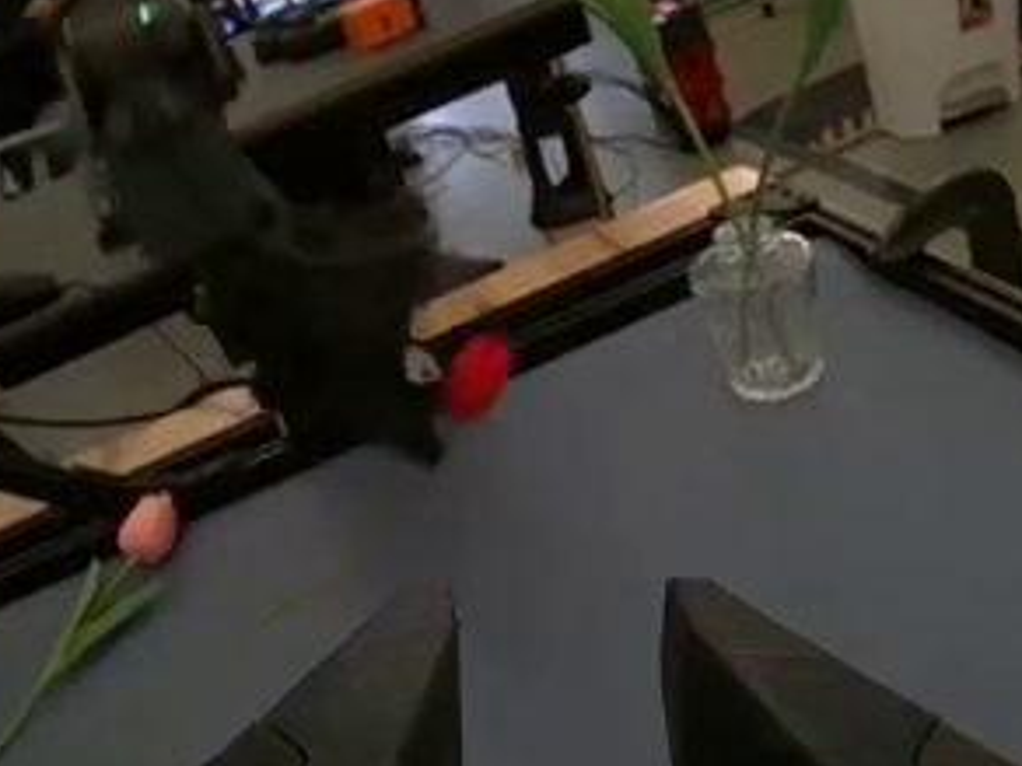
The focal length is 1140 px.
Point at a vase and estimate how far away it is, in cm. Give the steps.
Location: (750, 278)
Edge pixels: (747, 226), (763, 400)
Span in the image = sqrt((763 - 747)^2 + (400 - 226)^2) = 175 px
Physical span ≈ 10.0 cm
Distance = focal length * physical span / span in the image = 1140 * 10.0 / 175 = 65.1 cm
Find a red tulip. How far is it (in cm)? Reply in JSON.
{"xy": [477, 372], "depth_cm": 77.1}
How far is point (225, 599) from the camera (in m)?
0.668
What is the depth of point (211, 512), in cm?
76.3
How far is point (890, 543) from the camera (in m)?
0.527
